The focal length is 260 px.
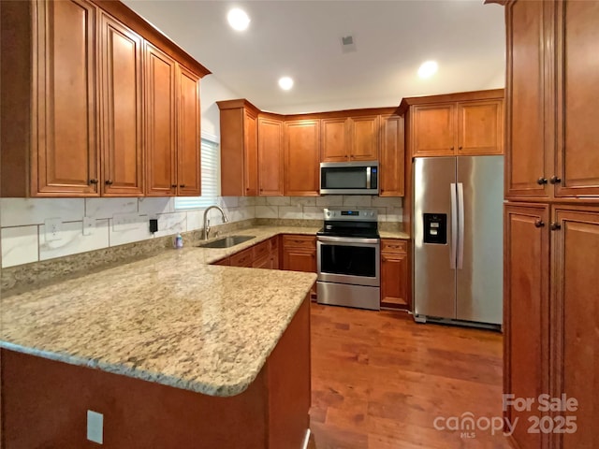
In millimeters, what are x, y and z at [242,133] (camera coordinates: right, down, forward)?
(-689, -1110, 3223)

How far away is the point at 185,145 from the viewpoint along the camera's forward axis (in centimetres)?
215

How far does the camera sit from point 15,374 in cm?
99

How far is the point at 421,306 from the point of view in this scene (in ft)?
9.62

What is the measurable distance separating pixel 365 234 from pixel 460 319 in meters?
1.37

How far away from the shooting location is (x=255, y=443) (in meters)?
0.84

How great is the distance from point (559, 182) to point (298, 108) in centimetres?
352

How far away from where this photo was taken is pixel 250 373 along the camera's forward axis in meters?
0.64

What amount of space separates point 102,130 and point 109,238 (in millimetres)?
758

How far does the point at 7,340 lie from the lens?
0.81m

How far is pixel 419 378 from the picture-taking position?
6.62 ft

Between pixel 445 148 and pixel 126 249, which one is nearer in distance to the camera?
pixel 126 249

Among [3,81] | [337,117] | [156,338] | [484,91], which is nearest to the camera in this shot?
[156,338]

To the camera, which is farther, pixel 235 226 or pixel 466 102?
pixel 235 226

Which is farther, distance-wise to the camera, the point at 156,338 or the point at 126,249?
the point at 126,249

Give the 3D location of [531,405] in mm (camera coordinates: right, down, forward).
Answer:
(1107, 865, 1266)

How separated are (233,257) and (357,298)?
177cm

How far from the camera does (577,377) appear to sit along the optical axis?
98 cm

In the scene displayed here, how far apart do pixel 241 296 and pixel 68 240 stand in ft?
3.89

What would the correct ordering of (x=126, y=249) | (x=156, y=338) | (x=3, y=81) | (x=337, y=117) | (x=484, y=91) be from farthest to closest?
(x=337, y=117) → (x=484, y=91) → (x=126, y=249) → (x=3, y=81) → (x=156, y=338)

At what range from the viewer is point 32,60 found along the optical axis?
1123mm

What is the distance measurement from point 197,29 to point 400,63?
1930mm

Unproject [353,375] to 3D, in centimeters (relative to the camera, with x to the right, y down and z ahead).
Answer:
(42, 117, 206)
